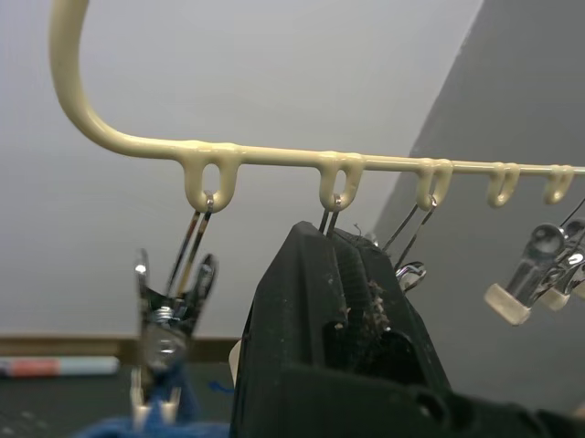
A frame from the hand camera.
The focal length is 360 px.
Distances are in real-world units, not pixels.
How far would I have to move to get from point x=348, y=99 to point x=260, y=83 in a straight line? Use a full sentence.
Measured in 3D, the distance from point x=348, y=99 to point x=260, y=83 is 0.194 m.

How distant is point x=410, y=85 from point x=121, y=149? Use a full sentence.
A straight line from point x=121, y=149 to point x=410, y=85 would be 0.802 m long.

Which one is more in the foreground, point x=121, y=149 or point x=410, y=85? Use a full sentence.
Between point x=121, y=149 and point x=410, y=85, the one more in the foreground is point x=121, y=149.

